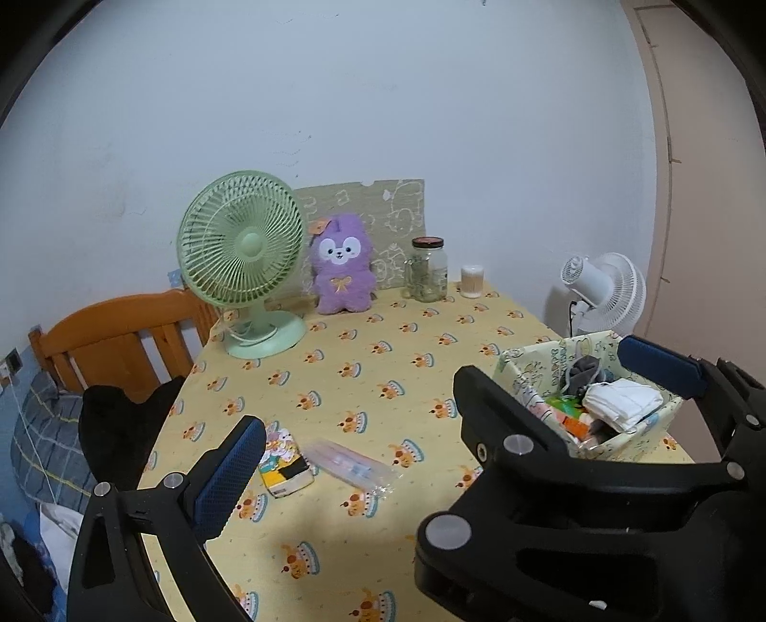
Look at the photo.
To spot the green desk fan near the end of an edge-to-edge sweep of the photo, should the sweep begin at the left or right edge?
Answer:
right
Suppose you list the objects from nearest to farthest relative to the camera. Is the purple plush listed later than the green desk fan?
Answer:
yes
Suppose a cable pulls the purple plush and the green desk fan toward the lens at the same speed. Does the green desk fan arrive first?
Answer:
yes
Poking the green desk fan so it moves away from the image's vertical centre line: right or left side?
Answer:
right
